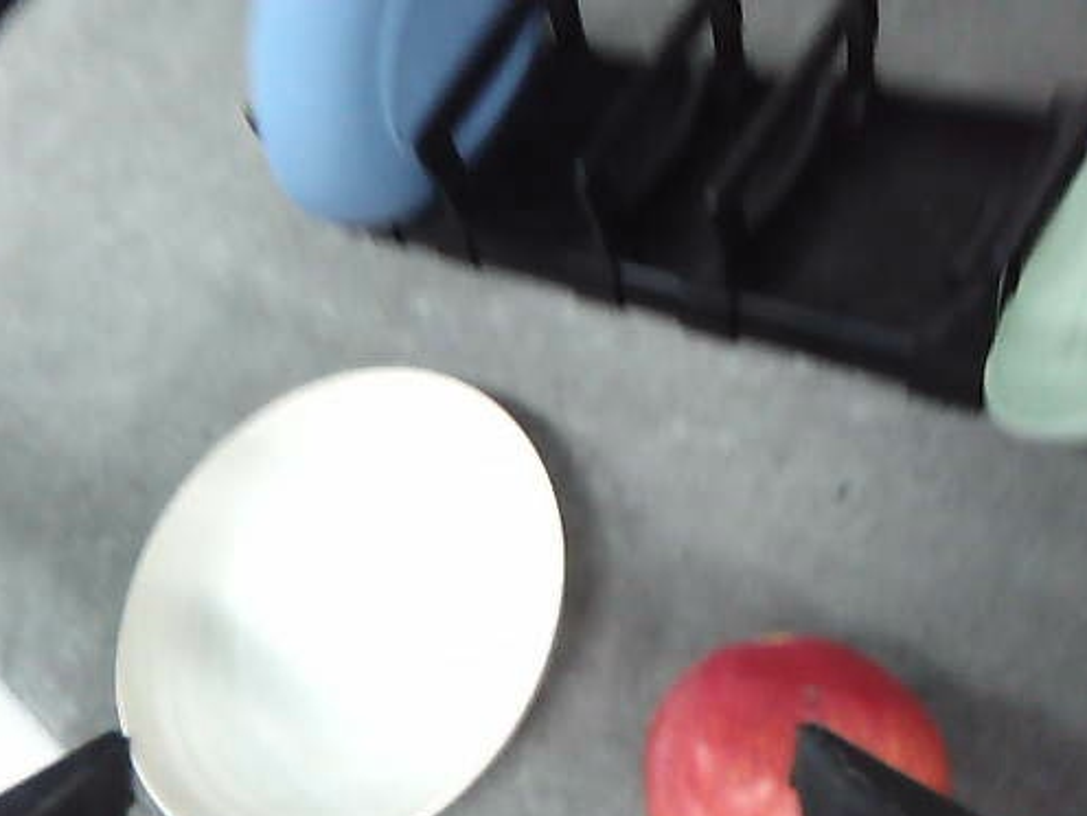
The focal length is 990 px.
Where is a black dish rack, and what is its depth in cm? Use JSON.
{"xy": [822, 209], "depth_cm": 37.8}
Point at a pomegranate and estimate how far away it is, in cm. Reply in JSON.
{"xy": [724, 806], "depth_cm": 25.0}
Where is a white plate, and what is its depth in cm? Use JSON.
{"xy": [345, 593], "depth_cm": 40.8}
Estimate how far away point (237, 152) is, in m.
0.571
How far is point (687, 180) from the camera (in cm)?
40.7
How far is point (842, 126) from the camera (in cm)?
38.2
